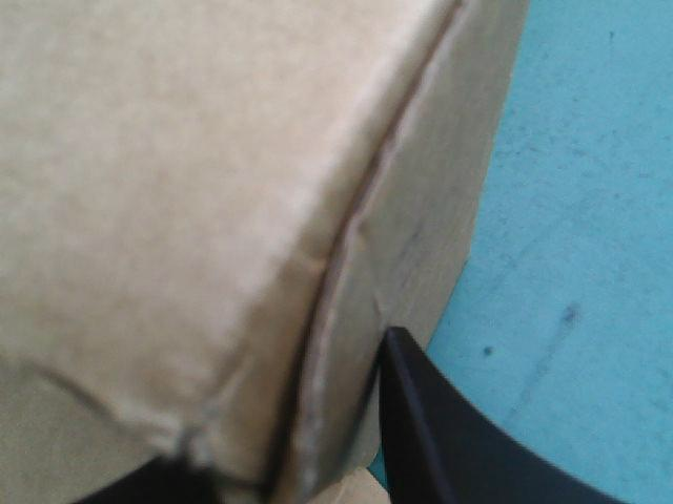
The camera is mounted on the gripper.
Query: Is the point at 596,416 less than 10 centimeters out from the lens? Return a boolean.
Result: False
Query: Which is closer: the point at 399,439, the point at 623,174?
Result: The point at 399,439.
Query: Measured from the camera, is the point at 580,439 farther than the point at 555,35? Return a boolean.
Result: False
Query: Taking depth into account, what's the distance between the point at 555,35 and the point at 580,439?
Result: 19.2 centimeters.
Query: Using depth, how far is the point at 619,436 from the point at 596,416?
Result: 1.0 centimeters.
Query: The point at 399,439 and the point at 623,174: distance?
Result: 19.6 centimeters.
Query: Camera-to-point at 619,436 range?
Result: 20.2 centimeters.
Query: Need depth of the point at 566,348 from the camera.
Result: 21.6 centimeters.
